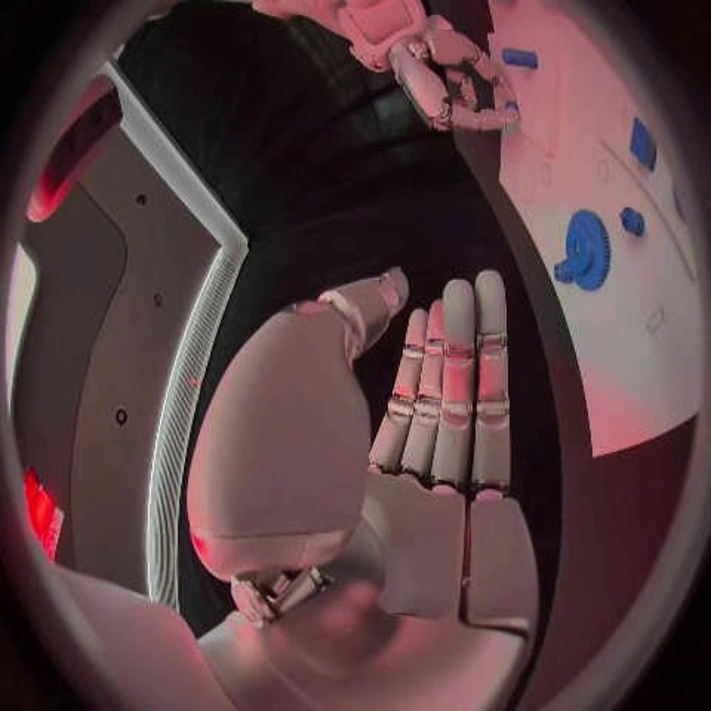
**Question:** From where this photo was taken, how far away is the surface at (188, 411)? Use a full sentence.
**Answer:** The scene depth at the surface at (188, 411) is 1.009 m.

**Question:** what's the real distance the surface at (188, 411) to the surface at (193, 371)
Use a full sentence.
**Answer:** The real-world distance between the surface at (188, 411) and the surface at (193, 371) is approximately 0.212 m.

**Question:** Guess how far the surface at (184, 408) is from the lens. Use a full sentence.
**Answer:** The depth of the surface at (184, 408) is 0.991 m.

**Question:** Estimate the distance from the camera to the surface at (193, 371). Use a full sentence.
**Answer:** The z-distance from the camera to the surface at (193, 371) is 1.067 m.

